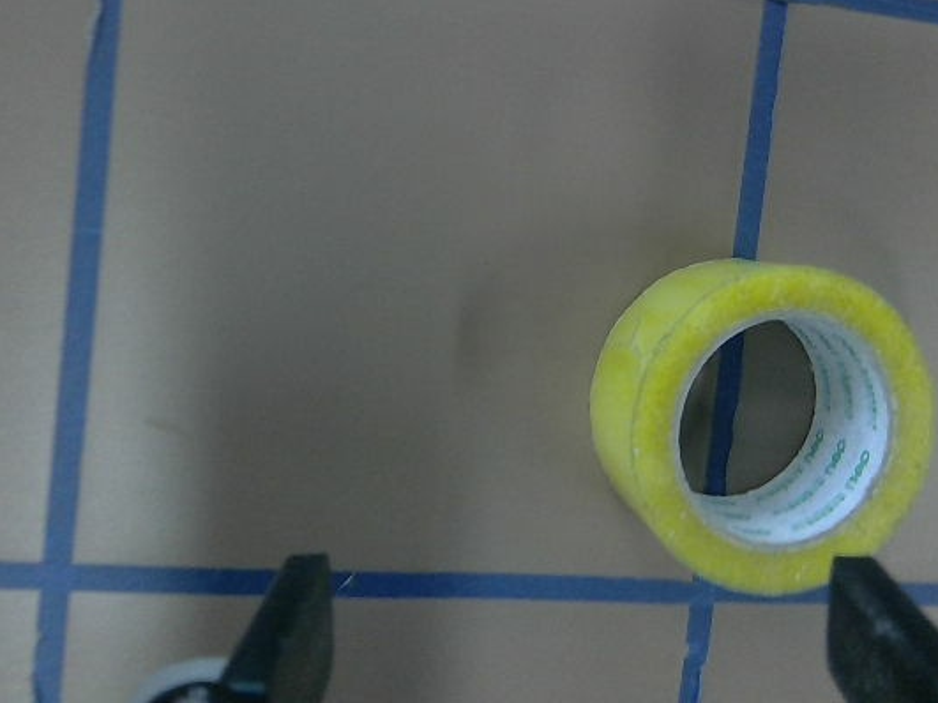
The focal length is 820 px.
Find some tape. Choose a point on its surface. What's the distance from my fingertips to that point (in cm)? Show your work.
Where the fingertips would meet: at (573, 576), depth ≈ 16.0 cm
Tape: at (771, 539), depth ≈ 28.3 cm
Forward = object depth − fingertip depth = 28.3 − 16.0 = 12.3 cm
Right of the fingertips ≈ 7.8 cm
Down from the fingertips ≈ 3.1 cm
Straight-line distance = √(forward² + right² + down²) = √(12.3² + 7.8² + 3.1²) = 14.9 cm
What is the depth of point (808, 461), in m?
0.32
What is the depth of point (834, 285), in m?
0.28
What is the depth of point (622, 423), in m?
0.28
